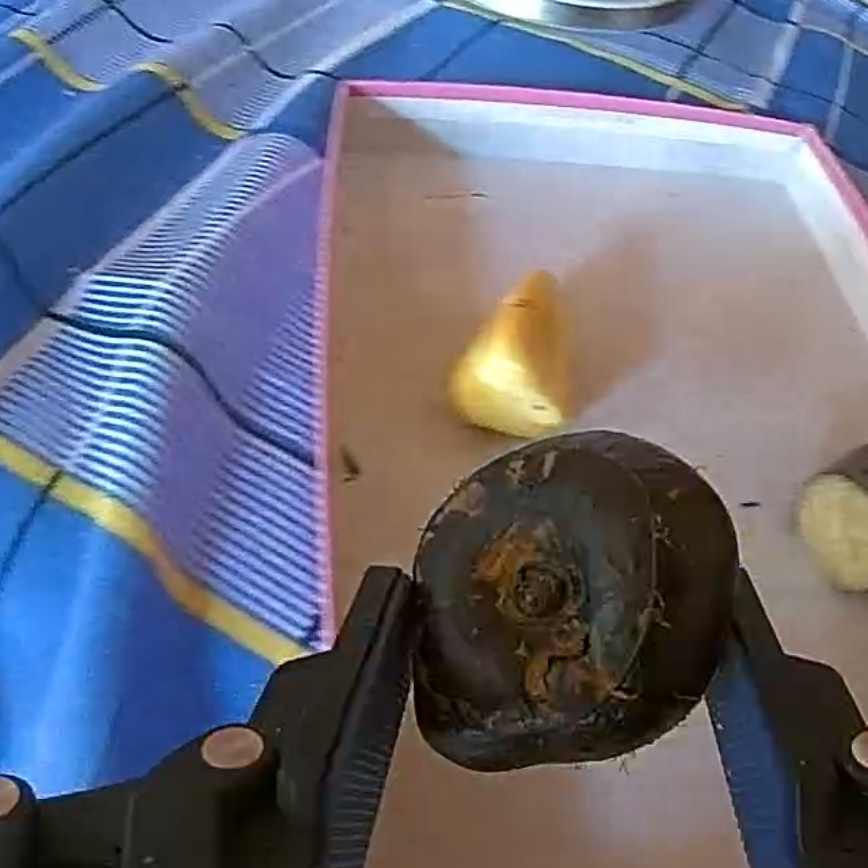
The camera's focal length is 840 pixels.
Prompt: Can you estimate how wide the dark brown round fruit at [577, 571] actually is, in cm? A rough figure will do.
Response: 4 cm

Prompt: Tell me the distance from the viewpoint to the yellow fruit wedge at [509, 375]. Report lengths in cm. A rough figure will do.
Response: 20 cm

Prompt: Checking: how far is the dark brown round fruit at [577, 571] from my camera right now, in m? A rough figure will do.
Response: 0.10 m

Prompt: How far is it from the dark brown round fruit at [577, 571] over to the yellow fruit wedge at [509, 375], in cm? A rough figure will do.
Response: 10 cm

